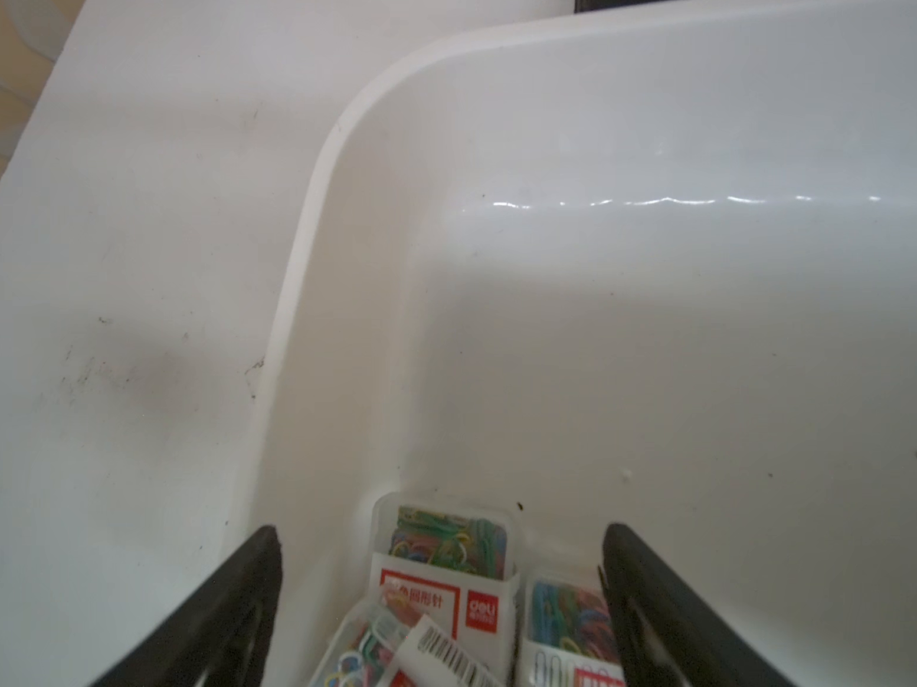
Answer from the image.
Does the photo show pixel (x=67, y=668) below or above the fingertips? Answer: Pixel (x=67, y=668) appears below the fingertips in the photo.
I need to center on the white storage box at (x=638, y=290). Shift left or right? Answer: Going by the photo, right.
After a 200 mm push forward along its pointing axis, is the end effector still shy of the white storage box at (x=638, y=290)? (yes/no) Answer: no
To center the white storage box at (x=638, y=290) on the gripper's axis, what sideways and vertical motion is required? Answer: It's 80 mm to the right and 29 mm up in the gripper's frame.
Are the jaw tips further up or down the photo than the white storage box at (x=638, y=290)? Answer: The jaw tips are further down in the photo.
